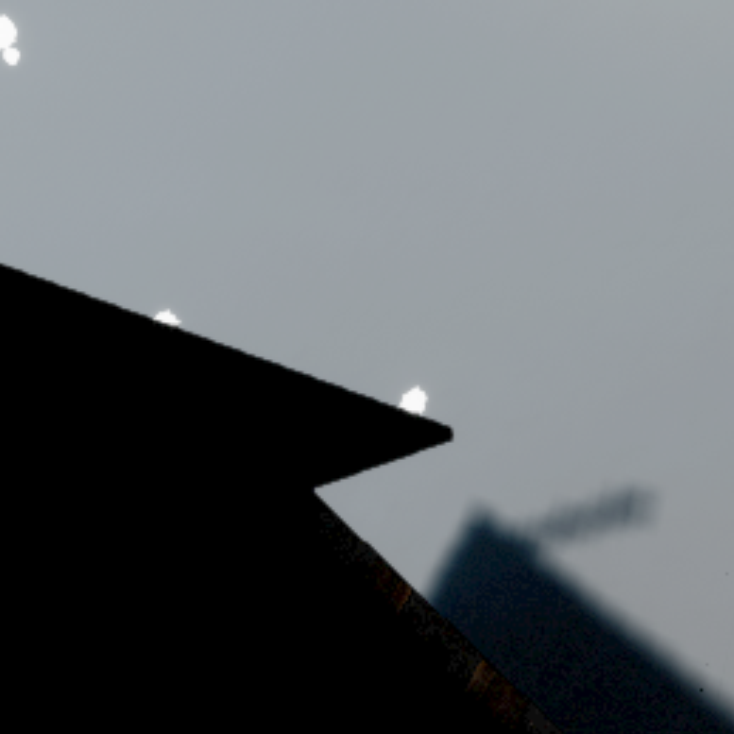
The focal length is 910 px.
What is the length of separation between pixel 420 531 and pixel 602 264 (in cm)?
175

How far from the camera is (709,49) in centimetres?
466

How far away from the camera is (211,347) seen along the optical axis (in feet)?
7.96

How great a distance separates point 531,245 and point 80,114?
614 centimetres

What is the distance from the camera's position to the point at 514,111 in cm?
549

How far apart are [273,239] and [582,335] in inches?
110

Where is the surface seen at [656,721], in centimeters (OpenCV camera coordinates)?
(124, 147, 411)

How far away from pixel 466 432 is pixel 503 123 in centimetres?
195

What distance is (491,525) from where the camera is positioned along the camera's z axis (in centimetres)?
489

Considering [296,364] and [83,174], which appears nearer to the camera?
[296,364]

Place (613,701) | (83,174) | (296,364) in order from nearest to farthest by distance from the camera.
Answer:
(613,701) → (296,364) → (83,174)

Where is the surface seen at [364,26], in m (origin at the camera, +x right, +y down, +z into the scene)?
(-0.02, -2.65, 6.73)

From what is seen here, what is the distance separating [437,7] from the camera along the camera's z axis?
6217mm

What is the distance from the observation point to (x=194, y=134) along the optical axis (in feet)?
25.8

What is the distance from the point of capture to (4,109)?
10770mm

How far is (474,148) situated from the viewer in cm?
564

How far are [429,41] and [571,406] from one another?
2976 millimetres

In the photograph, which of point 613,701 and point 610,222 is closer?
point 613,701

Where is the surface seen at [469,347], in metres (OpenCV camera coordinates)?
(0.60, -0.14, 5.26)

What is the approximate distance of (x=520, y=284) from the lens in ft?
16.9

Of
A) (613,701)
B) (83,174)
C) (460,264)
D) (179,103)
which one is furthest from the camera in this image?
(83,174)

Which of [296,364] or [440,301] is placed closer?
[440,301]

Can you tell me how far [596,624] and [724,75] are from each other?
2.85 m
